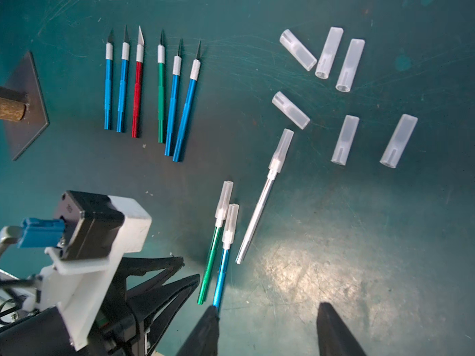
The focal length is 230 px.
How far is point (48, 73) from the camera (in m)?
0.398
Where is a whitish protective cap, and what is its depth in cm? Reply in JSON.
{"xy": [407, 123], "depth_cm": 18.7}
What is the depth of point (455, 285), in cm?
18.0
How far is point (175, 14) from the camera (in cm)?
28.3
